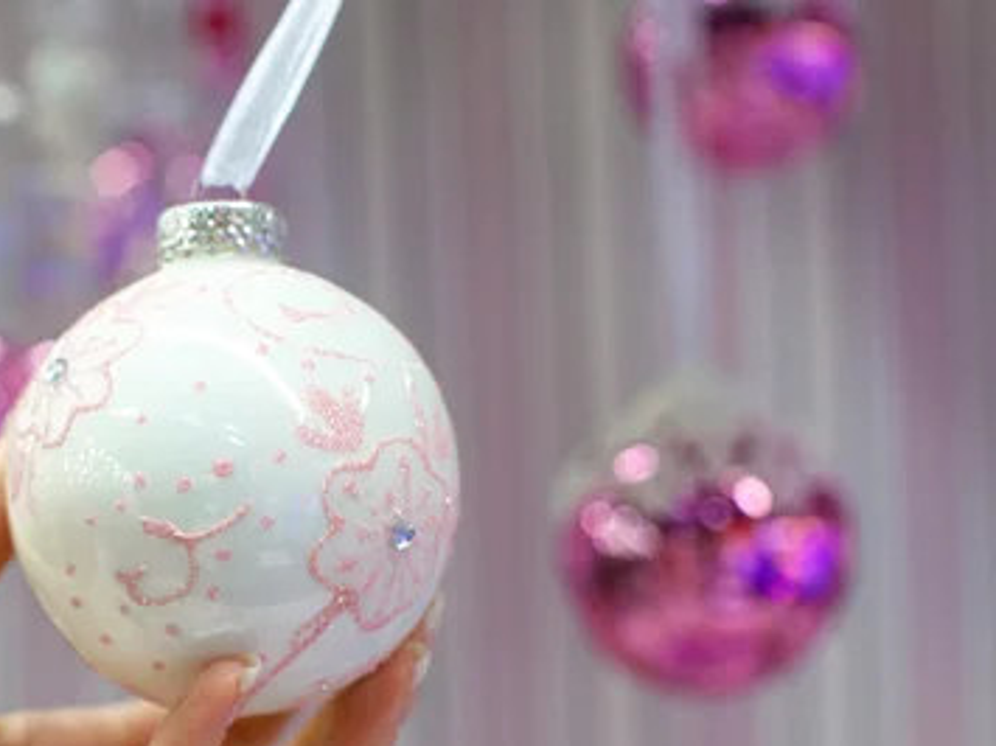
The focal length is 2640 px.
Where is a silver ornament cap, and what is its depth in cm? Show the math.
Pixel: (223, 231)
Edge pixels: (161, 234), (287, 228)
Apparent size = √((287 - 161)² + (234 - 228)²) = 126 px
Physical size ≈ 2.4 cm
Depth = focal length · physical size / apparent size = 2640 · 2.4 / 126 = 50.3 cm
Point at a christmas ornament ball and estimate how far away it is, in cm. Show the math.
Pixel: (234, 475)
Edge pixels: (183, 206), (273, 710)
Apparent size = √((273 - 183)² + (710 - 206)²) = 512 px
Physical size ≈ 9.1 cm
Depth = focal length · physical size / apparent size = 2640 · 9.1 / 512 = 46.9 cm
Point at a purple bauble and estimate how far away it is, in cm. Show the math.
Pixel: (705, 545)
Edge pixels: (638, 413), (770, 677)
Apparent size = √((770 - 638)² + (677 - 413)²) = 295 px
Physical size ≈ 7.4 cm
Depth = focal length · physical size / apparent size = 2640 · 7.4 / 295 = 66.2 cm
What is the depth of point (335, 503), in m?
0.464
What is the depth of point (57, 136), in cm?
67.4
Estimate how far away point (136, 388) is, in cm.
46.8
